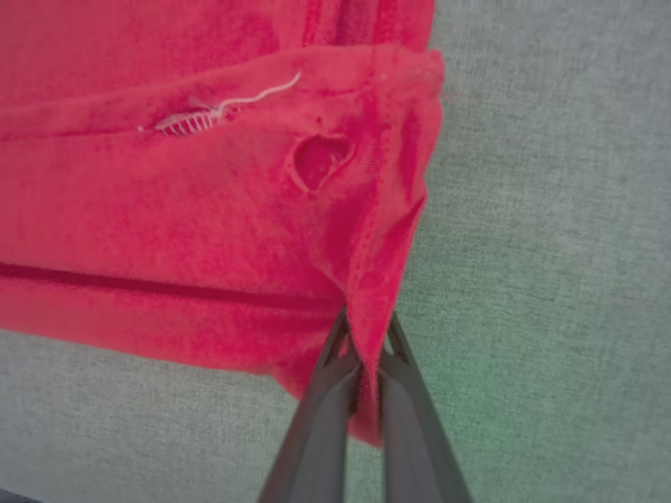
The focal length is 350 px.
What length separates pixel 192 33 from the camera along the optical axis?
0.11m

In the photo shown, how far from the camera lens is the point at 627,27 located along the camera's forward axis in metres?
0.10

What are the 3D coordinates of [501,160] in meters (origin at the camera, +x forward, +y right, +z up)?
(0.102, 0.051, 0.028)

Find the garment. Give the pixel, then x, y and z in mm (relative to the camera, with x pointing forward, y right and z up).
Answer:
[121, 210], at (113, -68, 13)

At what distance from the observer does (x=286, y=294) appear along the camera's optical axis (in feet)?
0.36

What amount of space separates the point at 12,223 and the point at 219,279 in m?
0.07

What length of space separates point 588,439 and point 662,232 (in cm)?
7.1

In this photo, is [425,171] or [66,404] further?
[66,404]

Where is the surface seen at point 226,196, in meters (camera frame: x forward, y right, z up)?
(0.107, -0.033, 0.017)

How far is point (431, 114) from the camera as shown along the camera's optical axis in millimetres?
98

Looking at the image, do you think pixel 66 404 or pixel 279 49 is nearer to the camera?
pixel 279 49

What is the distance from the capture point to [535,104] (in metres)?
0.10

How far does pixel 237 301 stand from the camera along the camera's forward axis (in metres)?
0.11

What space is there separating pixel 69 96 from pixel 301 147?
0.08 metres

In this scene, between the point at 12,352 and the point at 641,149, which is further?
the point at 12,352

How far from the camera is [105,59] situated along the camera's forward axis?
110mm

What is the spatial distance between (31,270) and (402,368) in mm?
130

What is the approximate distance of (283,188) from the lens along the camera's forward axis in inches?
4.08
